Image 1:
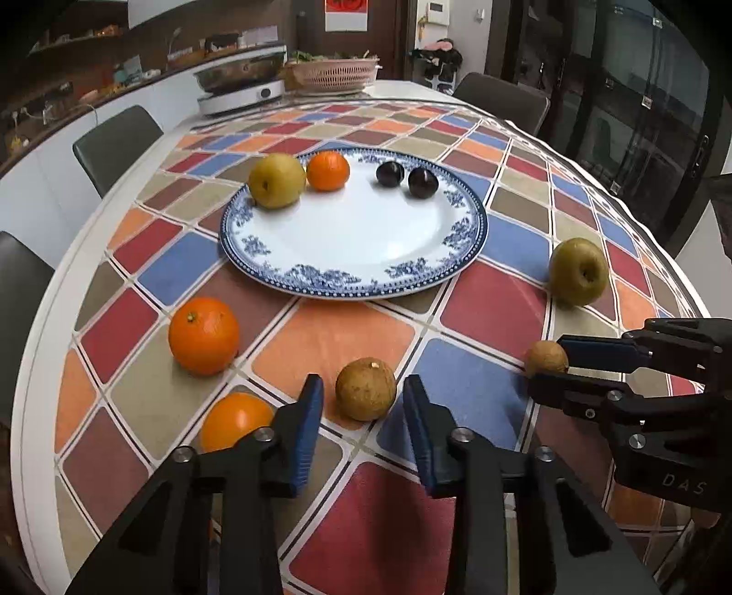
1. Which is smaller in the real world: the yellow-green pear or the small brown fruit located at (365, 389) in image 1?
The small brown fruit
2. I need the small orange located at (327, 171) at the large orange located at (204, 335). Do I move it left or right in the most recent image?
Left
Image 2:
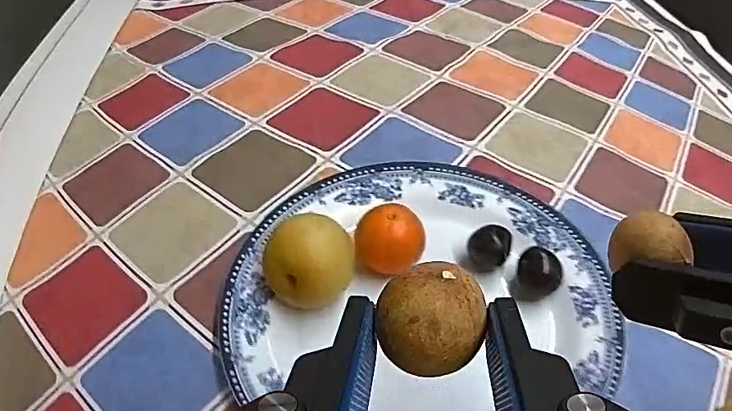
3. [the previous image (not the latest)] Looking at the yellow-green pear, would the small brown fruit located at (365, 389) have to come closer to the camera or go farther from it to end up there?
Farther
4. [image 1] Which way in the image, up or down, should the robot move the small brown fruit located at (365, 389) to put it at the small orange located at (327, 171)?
Up
